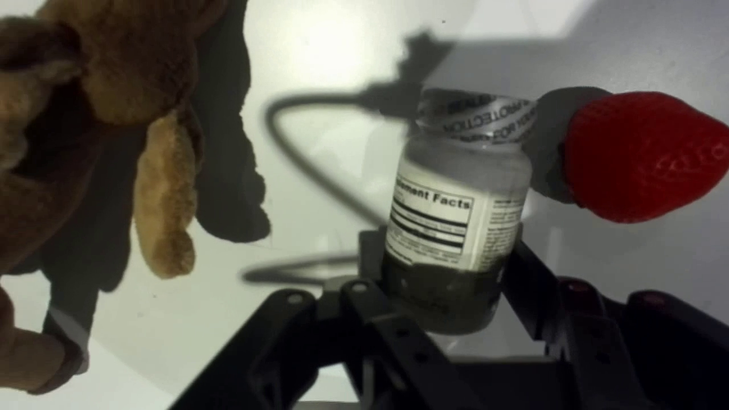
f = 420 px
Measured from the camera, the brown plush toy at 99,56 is 12.4 cm away.
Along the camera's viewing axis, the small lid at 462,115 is 13.1 cm out.
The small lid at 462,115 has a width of 1.5 cm.
